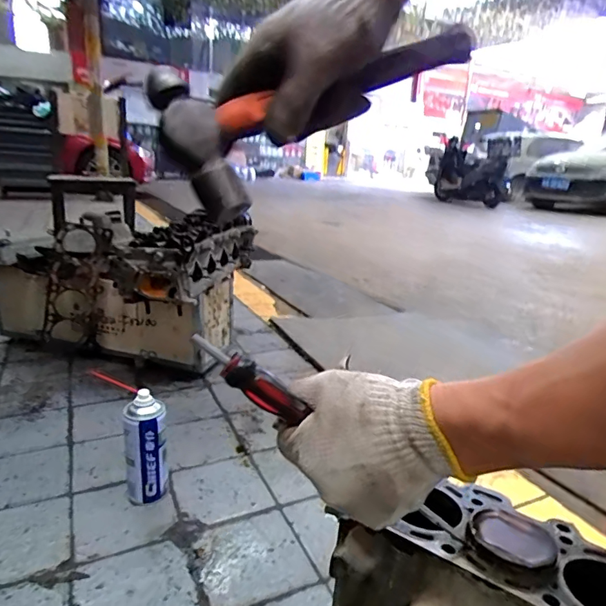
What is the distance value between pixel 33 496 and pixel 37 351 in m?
0.486

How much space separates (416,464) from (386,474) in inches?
0.82

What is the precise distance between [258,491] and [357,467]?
1.804ft

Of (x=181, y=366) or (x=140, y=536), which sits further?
(x=181, y=366)

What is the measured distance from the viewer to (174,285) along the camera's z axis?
3.289 ft

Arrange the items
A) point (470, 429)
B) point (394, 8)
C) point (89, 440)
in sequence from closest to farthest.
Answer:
point (470, 429), point (394, 8), point (89, 440)

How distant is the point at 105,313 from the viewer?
3.957 ft

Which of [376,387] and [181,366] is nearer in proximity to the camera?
[376,387]

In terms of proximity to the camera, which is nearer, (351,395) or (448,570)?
(351,395)

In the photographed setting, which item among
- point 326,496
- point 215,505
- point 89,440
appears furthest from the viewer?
point 89,440

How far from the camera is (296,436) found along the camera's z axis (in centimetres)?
32.8

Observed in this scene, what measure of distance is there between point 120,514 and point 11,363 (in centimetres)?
70.5

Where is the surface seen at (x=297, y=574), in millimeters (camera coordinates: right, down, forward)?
(-8, 375, 638)

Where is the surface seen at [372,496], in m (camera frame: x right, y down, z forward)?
(0.048, 0.132, 0.316)

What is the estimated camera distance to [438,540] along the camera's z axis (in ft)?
1.253

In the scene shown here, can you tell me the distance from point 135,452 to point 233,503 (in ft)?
0.605

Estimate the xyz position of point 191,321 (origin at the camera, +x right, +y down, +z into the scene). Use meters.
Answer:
(-0.269, 0.044, 1.111)

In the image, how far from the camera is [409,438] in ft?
0.997

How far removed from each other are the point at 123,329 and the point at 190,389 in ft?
0.841

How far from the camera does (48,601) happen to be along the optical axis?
0.580m

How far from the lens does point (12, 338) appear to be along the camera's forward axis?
4.669 feet

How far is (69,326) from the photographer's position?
1173mm

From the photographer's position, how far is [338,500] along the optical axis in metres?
0.313
